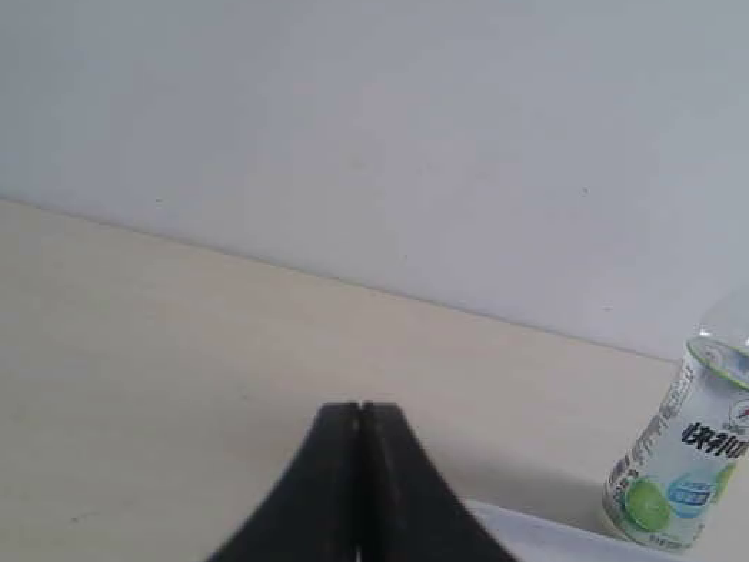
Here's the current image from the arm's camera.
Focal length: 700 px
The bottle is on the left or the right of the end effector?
right
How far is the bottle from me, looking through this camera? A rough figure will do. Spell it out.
forty-five centimetres
